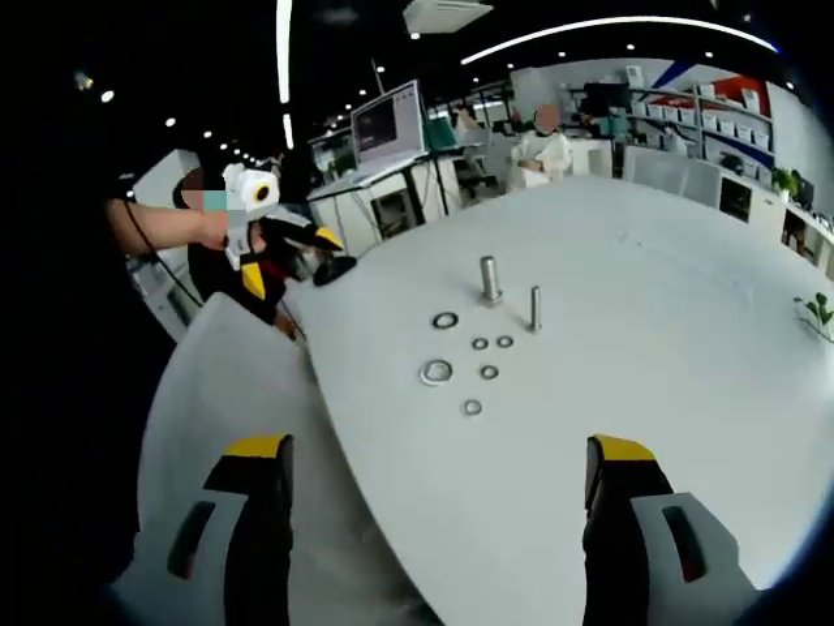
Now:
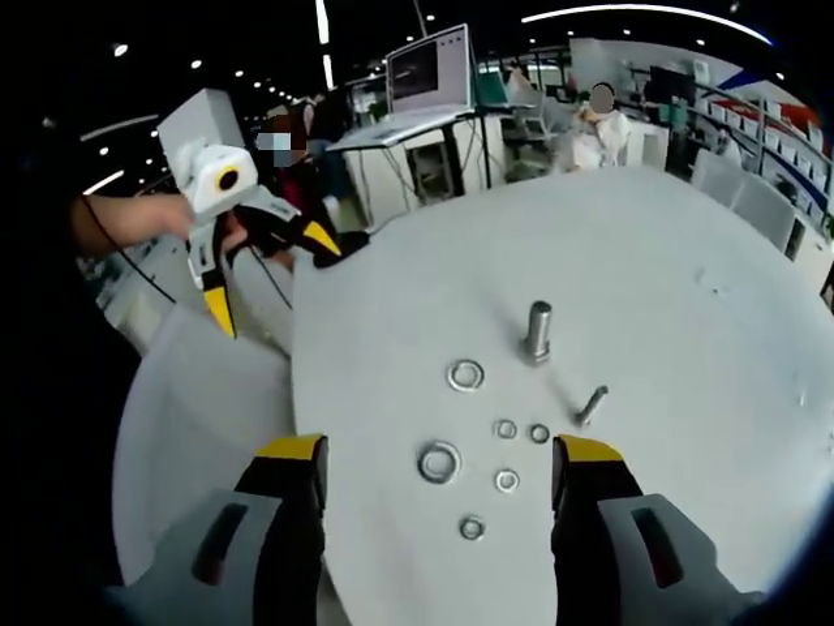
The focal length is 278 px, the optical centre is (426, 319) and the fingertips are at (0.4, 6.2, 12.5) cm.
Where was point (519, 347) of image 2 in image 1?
[480, 298]
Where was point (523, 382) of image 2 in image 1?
[487, 316]
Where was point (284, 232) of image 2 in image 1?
[300, 236]
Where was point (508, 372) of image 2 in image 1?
[475, 313]
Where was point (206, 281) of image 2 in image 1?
[243, 260]
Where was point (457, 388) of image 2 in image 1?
[439, 329]
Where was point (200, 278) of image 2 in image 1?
[237, 259]
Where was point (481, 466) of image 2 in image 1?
[467, 368]
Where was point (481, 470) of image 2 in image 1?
[468, 370]
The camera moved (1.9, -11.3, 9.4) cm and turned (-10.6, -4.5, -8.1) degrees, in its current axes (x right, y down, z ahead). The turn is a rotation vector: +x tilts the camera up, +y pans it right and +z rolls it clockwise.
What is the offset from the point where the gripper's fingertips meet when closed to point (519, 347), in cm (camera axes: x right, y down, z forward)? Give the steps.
In image 1: (480, 298)
Lens distortion: small
Corrected for the turn = (480, 298) rotated by (10.6, 4.5, 8.1) degrees = (511, 254)
Disparity in y = 254 - 347 = -93 px
Pixels from centre = 254 - 319 = -65 px
Depth = (focal length × move down - pixels from centre × move ahead) / disparity = (278 × (-11.3) - (-65) × 9.4) / (-93) = (-3141.4 - (-611)) / (-93) = -2530.4 / (-93) = 27.2 cm
Right of the camera ≈ 9.5 cm
Down from the camera ≈ 2.9 cm
Offset = (right, down, depth) - fingertips = (9.5, 2.9, 27.2) - (0.4, 6.2, 12.5) = (9.1, -3.3, 14.7) cm
Between the fingers? no
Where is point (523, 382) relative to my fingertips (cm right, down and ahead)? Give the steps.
In image 1: (487, 316)
Lens distortion: small
Corrected for the turn = (487, 316) rotated by (10.6, 4.5, 8.1) degrees = (515, 274)
Disparity in y = 274 - 382 = -108 px
Pixels from centre = 274 - 319 = -45 px
Depth = (focal length × move down - pixels from centre × move ahead) / disparity = (278 × (-11.3) - (-45) × 9.4) / (-108) = (-3141.4 - (-423)) / (-108) = -2718.4 / (-108) = 25.2 cm
Right of the camera ≈ 9.3 cm
Down from the camera ≈ 6.1 cm
Offset = (right, down, depth) - fingertips = (9.3, 6.1, 25.2) - (0.4, 6.2, 12.5) = (8.9, -0.1, 12.7) cm
Between the fingers? no
